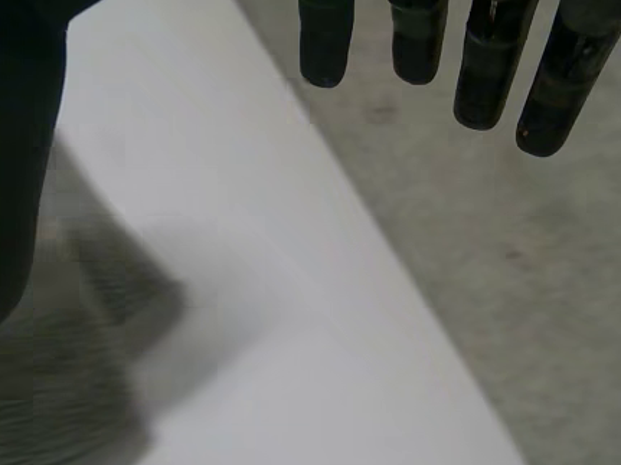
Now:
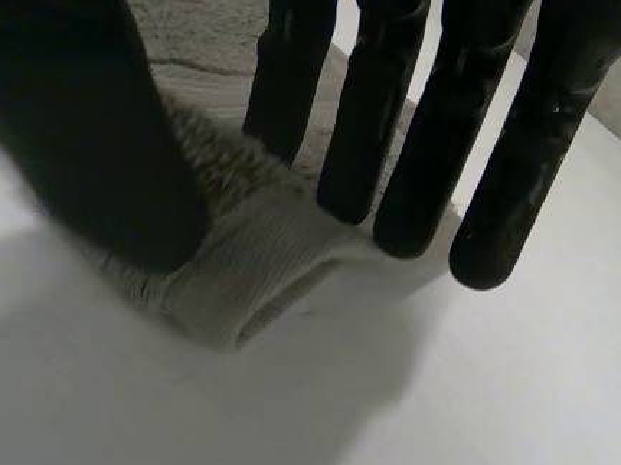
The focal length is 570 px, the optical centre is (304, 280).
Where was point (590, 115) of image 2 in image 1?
[365, 227]
